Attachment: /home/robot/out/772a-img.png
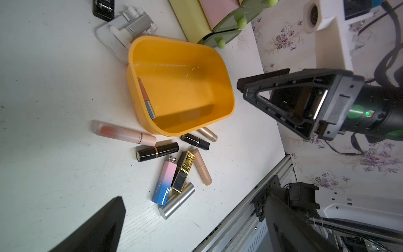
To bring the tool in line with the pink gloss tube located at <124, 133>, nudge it left.
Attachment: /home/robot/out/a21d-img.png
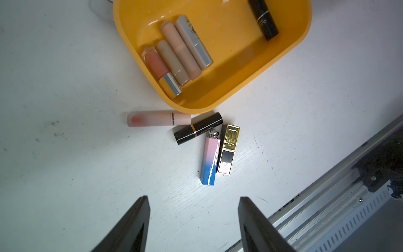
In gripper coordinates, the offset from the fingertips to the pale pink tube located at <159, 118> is 5.8 centimetres to the left, 0.1 centimetres up and 12.6 centimetres forward.
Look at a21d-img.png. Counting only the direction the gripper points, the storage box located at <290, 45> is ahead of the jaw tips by 15.1 centimetres.
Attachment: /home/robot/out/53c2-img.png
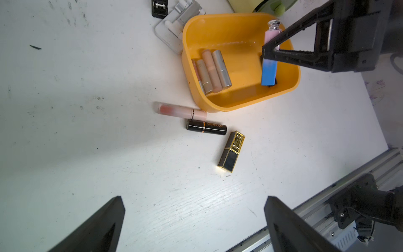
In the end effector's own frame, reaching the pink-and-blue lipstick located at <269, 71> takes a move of 10.5 centimetres to the right, 5.8 centimetres up and 15.9 centimetres forward.
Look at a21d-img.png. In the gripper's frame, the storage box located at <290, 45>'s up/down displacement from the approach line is 9.0 centimetres up.
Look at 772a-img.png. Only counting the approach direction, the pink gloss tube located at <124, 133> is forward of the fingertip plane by 13.6 centimetres.
